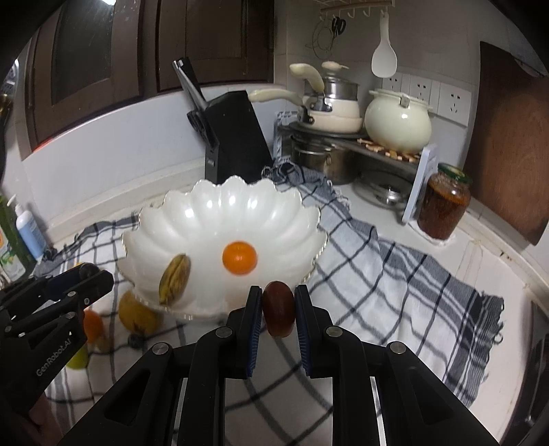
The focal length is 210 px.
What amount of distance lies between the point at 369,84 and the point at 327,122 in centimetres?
23.0

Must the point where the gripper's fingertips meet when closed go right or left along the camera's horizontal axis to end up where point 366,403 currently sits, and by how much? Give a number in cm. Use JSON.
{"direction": "right", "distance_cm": 2.2}

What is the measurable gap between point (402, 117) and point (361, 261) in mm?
299

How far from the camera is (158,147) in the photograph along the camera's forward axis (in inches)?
17.02

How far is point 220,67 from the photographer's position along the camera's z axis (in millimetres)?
444

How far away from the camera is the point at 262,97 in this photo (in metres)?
0.35

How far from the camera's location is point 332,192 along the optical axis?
46.6cm

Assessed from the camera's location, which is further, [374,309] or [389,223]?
[389,223]

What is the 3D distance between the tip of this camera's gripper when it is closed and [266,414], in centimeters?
13.7

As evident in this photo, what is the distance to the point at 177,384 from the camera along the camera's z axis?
54 mm

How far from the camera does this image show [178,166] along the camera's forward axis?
491mm

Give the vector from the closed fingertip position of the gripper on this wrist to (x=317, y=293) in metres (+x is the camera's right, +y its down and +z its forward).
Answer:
(0.051, 0.039, 0.139)

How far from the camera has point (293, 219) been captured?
0.33 meters

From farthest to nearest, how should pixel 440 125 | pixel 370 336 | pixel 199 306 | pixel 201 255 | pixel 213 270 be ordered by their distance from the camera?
1. pixel 440 125
2. pixel 201 255
3. pixel 213 270
4. pixel 199 306
5. pixel 370 336

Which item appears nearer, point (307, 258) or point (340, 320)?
point (340, 320)

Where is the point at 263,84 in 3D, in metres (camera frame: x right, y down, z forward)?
(-0.043, -0.452, 0.516)

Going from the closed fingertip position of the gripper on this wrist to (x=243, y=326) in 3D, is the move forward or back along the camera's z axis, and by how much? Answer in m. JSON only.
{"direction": "back", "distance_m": 0.050}

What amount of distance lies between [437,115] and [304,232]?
458 millimetres

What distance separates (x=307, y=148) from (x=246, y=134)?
15.3 cm

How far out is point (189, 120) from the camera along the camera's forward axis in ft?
1.33

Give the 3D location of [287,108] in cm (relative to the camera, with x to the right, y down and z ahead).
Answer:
(2.6, -35.8, 51.6)

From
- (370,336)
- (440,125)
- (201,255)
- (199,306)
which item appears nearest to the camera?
(370,336)

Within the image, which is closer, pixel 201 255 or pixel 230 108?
pixel 201 255

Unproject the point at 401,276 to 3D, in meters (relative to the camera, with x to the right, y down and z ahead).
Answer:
(0.183, 0.060, 0.272)

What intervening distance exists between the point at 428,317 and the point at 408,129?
0.35 metres

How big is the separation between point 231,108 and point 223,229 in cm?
25.6

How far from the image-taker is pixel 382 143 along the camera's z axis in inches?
15.12
